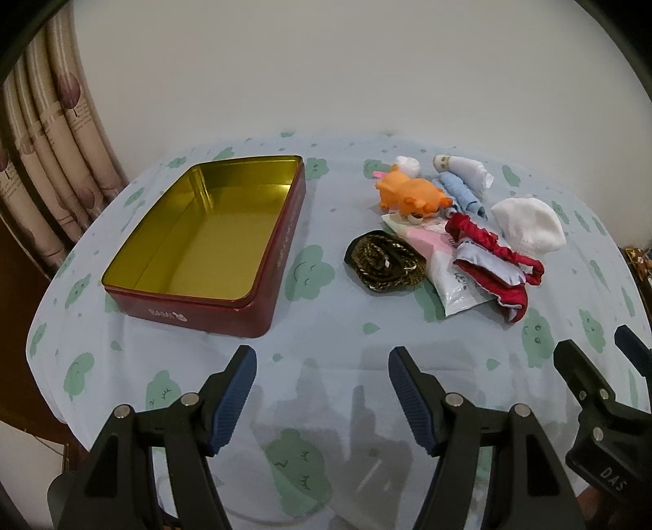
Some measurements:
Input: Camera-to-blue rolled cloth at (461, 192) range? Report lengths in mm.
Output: 245 mm
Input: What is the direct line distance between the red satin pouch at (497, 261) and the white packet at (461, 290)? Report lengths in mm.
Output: 43 mm
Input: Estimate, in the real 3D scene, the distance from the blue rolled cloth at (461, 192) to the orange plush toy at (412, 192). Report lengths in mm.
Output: 70 mm
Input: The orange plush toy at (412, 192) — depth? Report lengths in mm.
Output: 234 mm
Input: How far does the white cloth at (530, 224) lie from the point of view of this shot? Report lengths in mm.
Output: 189 mm
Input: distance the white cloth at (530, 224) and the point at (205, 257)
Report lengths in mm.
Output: 356 mm
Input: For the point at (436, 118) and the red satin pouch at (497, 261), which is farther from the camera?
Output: the point at (436, 118)
